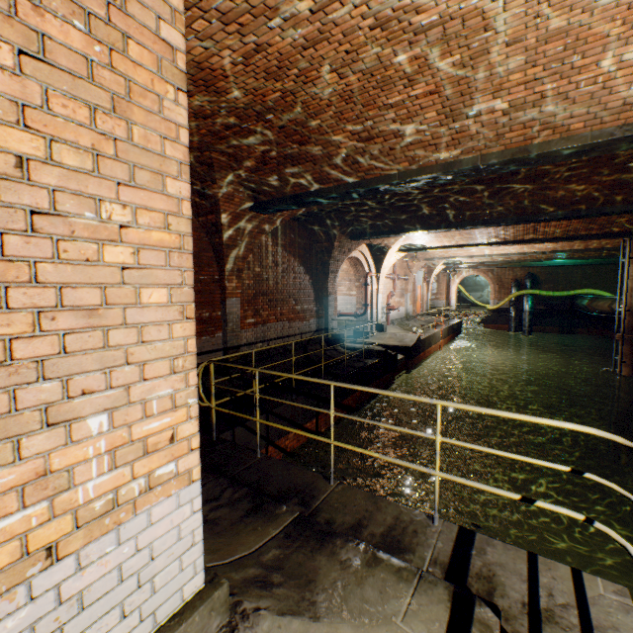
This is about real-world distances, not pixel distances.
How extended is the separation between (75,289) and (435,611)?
120 inches

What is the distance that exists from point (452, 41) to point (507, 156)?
2142mm

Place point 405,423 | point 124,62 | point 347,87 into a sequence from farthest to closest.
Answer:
point 405,423 > point 347,87 > point 124,62

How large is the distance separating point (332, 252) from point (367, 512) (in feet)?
30.2

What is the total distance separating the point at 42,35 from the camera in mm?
1155

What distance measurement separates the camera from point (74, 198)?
1.26 metres

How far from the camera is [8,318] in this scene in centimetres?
111

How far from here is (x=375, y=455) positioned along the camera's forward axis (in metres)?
3.62

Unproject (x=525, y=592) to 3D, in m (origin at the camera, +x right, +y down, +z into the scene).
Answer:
(1.68, 2.22, 2.54)

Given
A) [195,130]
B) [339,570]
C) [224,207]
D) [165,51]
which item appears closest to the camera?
[165,51]

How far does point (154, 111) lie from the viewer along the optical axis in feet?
4.96

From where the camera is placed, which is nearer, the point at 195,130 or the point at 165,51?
the point at 165,51

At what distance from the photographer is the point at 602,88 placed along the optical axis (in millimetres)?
3428

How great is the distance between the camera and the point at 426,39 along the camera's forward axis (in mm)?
2963

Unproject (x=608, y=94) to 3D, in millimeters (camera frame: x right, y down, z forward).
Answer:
(3223, -2449, 3490)

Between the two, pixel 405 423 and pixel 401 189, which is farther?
pixel 405 423

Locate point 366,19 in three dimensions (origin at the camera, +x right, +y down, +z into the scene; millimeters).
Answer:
(430, -2559, 2725)

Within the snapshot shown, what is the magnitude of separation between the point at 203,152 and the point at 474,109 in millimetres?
4131

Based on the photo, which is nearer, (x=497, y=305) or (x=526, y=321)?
(x=526, y=321)

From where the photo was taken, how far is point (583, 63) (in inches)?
125

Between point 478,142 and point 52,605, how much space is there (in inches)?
231

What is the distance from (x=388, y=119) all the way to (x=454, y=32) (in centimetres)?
136

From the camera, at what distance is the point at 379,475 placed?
37.7ft
